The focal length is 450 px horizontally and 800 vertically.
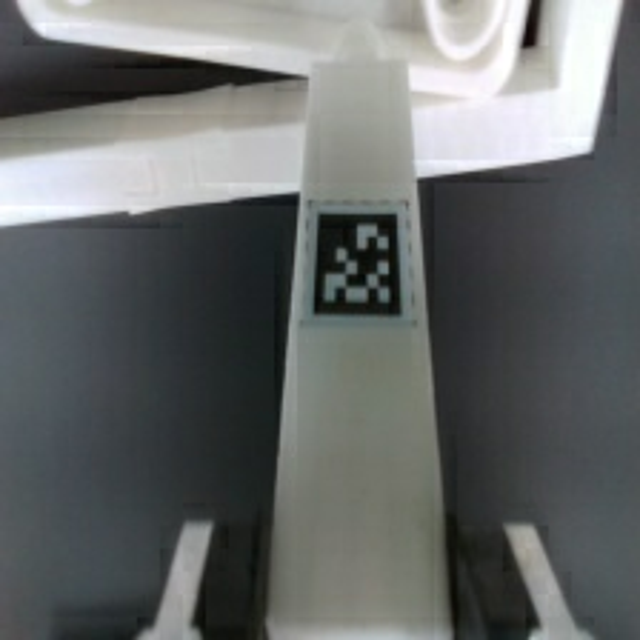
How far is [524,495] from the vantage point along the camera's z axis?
0.342 meters

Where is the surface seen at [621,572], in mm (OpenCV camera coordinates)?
(246, 120, 375)

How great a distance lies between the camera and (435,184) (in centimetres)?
25.4

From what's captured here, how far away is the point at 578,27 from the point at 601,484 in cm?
22.5

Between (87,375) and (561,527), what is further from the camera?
(561,527)

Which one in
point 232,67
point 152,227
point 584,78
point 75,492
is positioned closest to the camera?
point 584,78

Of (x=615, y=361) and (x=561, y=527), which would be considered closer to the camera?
(x=615, y=361)

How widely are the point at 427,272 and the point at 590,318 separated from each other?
107 mm

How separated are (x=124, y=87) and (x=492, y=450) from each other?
10.68 inches

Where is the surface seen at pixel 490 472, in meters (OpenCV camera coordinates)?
(0.122, 0.066, 0.334)

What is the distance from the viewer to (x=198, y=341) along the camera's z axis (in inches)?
11.61

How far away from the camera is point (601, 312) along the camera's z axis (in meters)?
0.284

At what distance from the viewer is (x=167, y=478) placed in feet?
1.122

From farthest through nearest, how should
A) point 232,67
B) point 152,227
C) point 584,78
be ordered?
point 152,227, point 232,67, point 584,78

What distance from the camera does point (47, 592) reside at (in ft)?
1.289

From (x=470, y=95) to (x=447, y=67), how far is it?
0.013 m

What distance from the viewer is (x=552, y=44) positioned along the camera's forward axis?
20.6 cm

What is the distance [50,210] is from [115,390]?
105 mm

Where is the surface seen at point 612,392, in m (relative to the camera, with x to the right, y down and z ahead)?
(0.195, 0.030, 0.307)

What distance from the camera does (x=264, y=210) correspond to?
0.260 metres

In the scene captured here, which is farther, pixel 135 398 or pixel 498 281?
pixel 135 398

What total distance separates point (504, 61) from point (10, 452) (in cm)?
35.8

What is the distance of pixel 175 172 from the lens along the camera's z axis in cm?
21.9
